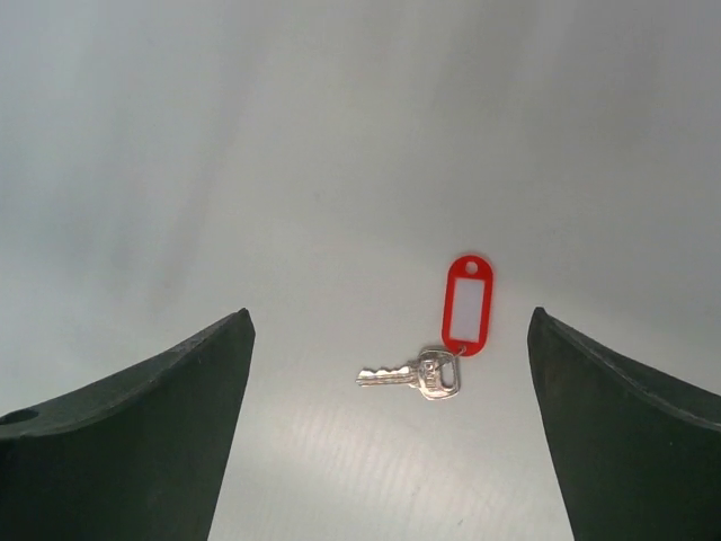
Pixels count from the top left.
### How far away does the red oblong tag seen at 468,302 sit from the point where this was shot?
Roughly 23.9 cm from the viewpoint.

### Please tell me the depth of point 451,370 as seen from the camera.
Somewhere near 24.1 cm.

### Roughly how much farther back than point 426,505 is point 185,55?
Around 5.2 cm, I think.

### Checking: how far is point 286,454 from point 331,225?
My estimate is 12.8 cm.

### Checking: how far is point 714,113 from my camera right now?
I'd say 20.4 cm.

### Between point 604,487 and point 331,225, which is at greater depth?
Point 331,225, it's more distant.

